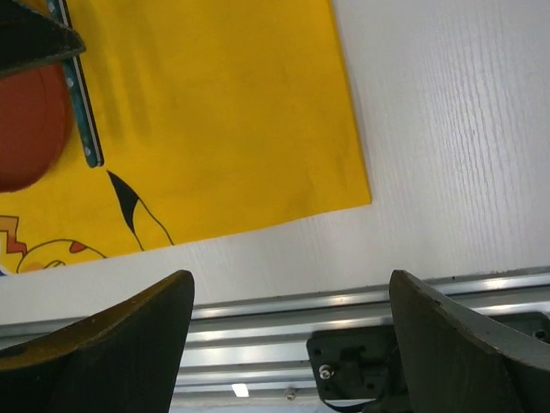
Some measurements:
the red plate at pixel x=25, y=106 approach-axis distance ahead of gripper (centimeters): 20.8
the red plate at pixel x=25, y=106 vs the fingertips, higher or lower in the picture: higher
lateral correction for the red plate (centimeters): 23.0 to the left
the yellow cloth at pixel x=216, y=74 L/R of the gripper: left
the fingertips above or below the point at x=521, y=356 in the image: above
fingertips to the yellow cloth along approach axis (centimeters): 19.3
